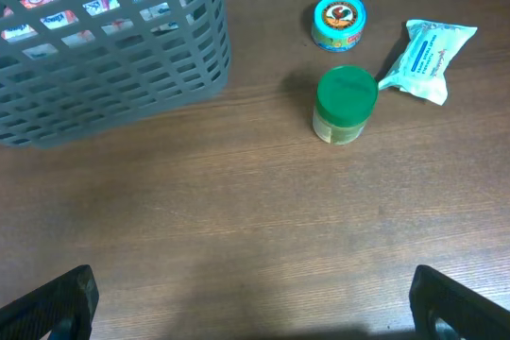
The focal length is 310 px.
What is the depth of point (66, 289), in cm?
8.0
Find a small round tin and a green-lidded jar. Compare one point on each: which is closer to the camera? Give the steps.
Small round tin: at (340, 15), depth ≈ 42.8 cm
Green-lidded jar: at (347, 93), depth ≈ 33.7 cm
Comparison: 33.7 < 42.8
Closer to the camera: green-lidded jar
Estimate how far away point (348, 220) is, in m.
0.379
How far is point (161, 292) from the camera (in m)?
0.380
